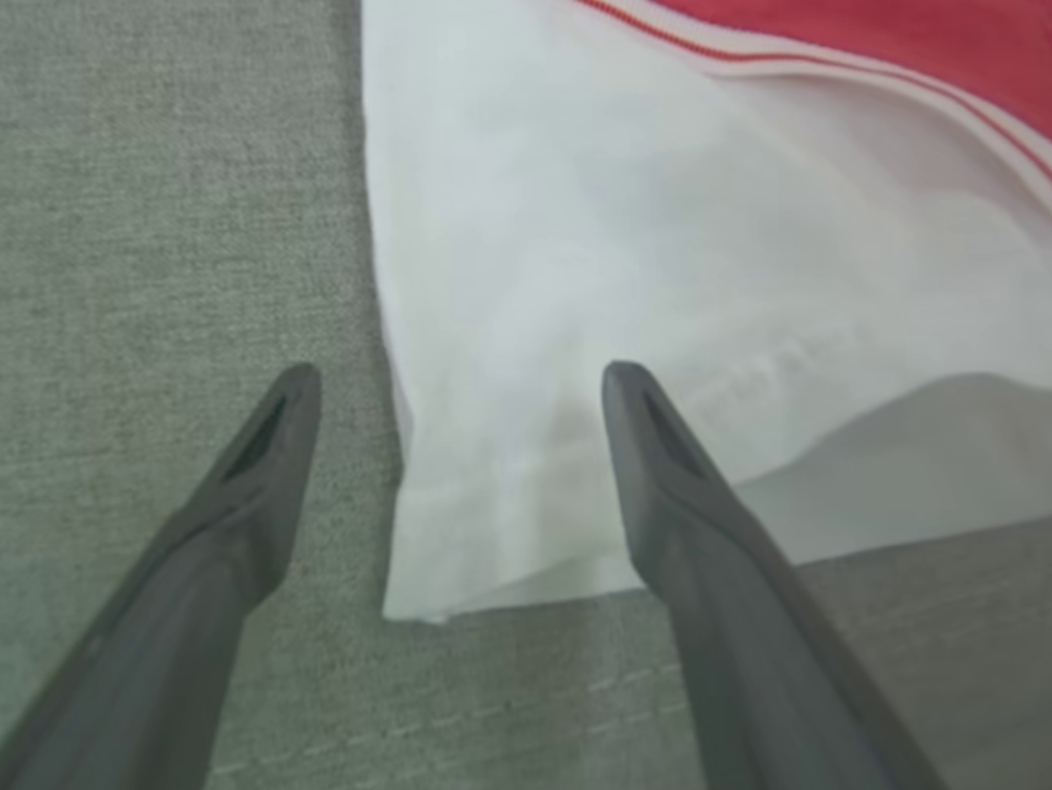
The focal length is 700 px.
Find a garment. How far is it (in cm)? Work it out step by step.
Position in the image: (765, 237)
Edge pixels: (374, 226), (1035, 199)
Apparent span = √((1035 - 374)² + (226 - 199)²) = 662 px
Physical span ≈ 11.7 cm
Distance = focal length · physical span / apparent span = 700 · 11.7 / 662 = 12.4 cm
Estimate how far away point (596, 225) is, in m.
0.12
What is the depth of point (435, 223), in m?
0.12
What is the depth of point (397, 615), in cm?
10.5
